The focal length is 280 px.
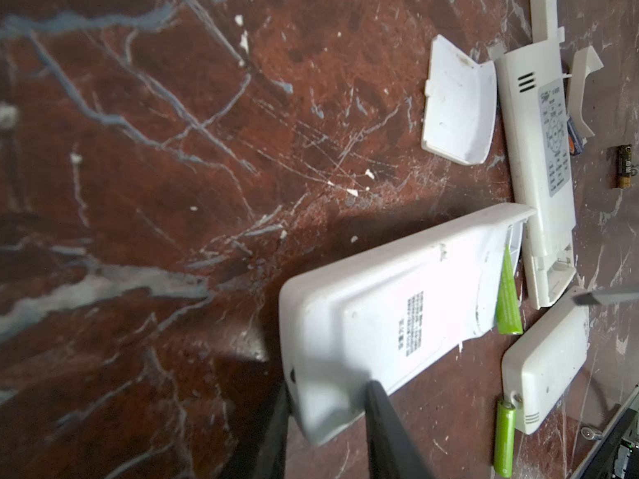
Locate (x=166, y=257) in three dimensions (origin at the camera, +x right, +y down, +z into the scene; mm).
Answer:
(-42, 5, 77)

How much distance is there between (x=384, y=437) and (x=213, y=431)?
2.09 inches

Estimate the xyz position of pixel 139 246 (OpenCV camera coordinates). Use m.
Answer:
(-0.047, 0.002, 0.074)

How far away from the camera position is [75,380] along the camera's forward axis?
0.07 m

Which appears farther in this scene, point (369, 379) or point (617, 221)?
point (617, 221)

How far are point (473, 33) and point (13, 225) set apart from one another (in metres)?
0.20

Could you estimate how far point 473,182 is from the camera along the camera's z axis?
0.501 feet

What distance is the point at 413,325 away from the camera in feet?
0.34

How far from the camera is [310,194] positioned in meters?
0.10

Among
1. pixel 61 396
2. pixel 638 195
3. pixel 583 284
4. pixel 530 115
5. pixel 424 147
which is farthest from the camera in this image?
pixel 638 195

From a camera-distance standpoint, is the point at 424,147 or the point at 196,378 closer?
the point at 196,378

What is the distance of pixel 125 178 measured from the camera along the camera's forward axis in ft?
0.23

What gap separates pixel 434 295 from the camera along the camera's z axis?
0.11 meters

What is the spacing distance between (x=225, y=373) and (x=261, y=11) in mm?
106

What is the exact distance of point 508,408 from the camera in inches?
6.91

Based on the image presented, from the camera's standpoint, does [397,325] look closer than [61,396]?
No

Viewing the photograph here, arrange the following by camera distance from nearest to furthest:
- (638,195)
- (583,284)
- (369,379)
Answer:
(369,379) < (583,284) < (638,195)

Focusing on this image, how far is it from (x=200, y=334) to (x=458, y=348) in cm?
13.8

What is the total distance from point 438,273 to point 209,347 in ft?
0.28

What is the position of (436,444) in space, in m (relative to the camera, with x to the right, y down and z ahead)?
(0.064, 0.104, 0.149)

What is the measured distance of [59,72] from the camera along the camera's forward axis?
0.211 feet

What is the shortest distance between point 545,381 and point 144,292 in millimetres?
233

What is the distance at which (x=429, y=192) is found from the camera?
134 mm
